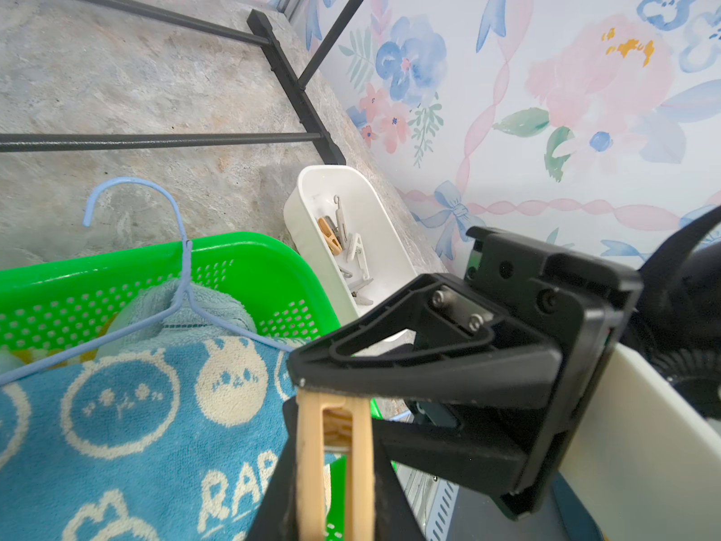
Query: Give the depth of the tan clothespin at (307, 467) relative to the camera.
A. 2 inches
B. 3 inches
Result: B. 3 inches
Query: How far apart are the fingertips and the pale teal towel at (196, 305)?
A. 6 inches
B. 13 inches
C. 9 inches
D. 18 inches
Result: A. 6 inches
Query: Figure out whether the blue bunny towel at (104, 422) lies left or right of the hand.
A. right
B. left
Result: B. left
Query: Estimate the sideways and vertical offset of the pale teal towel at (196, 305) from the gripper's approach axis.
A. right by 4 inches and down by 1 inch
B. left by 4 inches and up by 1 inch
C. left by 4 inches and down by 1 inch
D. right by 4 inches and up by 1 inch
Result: C. left by 4 inches and down by 1 inch
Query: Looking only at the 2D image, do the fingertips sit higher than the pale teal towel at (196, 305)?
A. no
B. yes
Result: A. no
